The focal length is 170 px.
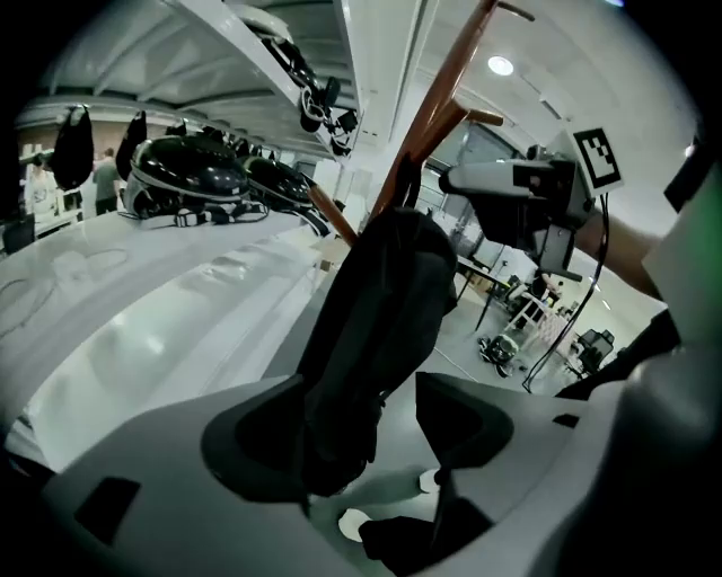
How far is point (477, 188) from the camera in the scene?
0.449 ft

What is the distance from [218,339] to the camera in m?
0.512

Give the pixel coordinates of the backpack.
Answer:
(378, 317)

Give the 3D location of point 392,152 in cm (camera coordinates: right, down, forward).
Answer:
(79.4, -365.8, 379.2)

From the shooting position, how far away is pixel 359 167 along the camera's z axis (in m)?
4.010

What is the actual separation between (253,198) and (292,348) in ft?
2.969

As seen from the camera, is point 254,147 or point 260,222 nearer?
point 260,222

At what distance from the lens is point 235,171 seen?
371 millimetres

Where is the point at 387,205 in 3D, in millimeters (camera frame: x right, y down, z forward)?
(29, -96, 182)

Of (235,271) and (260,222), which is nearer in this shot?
(260,222)

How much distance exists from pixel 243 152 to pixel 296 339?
4.391 feet

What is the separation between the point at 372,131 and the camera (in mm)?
3092

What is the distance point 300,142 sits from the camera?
848 mm

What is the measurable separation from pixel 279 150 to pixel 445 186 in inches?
66.15

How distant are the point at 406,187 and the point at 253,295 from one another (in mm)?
864

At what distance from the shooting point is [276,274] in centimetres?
100.9

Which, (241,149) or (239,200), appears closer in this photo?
(239,200)

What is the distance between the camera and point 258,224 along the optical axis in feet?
1.587
